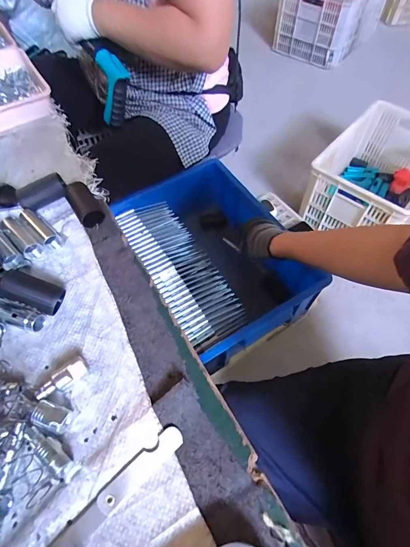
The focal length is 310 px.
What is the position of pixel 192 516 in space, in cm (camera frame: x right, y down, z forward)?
(-1.0, 20.4, 26.2)

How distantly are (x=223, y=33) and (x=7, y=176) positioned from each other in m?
0.452

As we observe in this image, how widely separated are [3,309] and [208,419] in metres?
0.256

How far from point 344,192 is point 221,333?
654mm

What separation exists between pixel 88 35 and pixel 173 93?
212 mm

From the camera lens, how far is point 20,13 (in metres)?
1.245

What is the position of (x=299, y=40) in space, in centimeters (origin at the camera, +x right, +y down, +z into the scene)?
(56.8, -139.7, 187.5)

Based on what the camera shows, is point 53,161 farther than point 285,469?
Yes

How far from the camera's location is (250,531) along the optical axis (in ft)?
0.851

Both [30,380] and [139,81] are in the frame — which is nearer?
[30,380]

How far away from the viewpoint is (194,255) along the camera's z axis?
669mm

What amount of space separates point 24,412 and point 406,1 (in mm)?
2799

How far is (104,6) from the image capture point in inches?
23.15

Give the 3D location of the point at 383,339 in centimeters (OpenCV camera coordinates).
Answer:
(51.0, 19.0, 89.5)

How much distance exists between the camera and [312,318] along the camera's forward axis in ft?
3.127

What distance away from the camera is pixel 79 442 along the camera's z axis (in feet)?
0.973

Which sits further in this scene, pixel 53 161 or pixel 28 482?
pixel 53 161

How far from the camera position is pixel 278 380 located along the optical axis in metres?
0.487

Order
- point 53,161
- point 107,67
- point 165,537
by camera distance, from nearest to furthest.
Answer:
point 165,537, point 53,161, point 107,67

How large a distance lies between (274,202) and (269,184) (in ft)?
1.902

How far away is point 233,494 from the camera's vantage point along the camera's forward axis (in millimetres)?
271

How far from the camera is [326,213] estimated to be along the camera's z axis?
1.063 meters

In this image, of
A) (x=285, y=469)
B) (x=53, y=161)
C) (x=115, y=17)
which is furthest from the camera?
(x=115, y=17)
